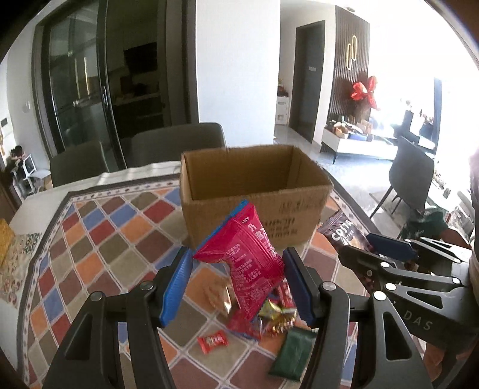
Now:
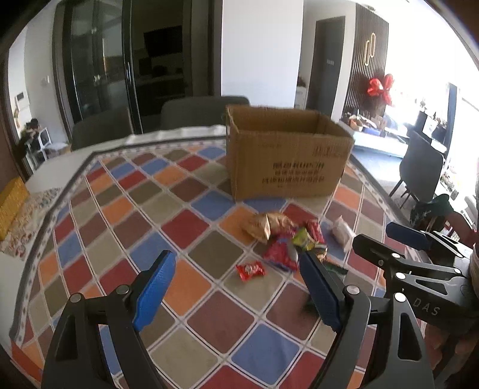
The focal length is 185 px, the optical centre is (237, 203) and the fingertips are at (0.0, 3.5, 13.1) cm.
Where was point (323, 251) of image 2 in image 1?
[291, 316]
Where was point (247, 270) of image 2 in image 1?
[208, 342]
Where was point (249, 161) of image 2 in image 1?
[203, 229]
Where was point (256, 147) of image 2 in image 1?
[209, 216]
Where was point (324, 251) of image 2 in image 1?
[292, 316]
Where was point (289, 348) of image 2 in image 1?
out of view
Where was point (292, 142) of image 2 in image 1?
[251, 204]
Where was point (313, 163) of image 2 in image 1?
[281, 220]
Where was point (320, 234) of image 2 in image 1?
[289, 297]
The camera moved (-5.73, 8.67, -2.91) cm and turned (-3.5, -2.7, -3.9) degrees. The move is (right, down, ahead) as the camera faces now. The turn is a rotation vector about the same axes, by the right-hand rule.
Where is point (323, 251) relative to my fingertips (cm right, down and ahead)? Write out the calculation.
Match in image 1: (291, 316)
Lens distortion: too large to triangulate
Depth: about 26.7 cm
Right of the camera: about 13.8 cm
Down from the camera: about 7.7 cm
Offset = (right, down, depth) - fingertips = (13.8, 7.7, 26.7) - (0.0, 3.5, 13.1) = (13.8, 4.2, 13.6) cm
Between the fingers? no
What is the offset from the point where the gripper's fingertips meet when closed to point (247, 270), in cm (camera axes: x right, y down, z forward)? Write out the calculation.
Match in image 1: (208, 342)
Lens distortion: too large to triangulate
Depth: about 24.4 cm
Right of the camera: about 1.3 cm
Down from the camera: about 9.3 cm
Offset = (right, down, depth) - fingertips = (1.3, 9.3, 24.4) - (0.0, 3.5, 13.1) = (1.3, 5.8, 11.3) cm
Between the fingers? no
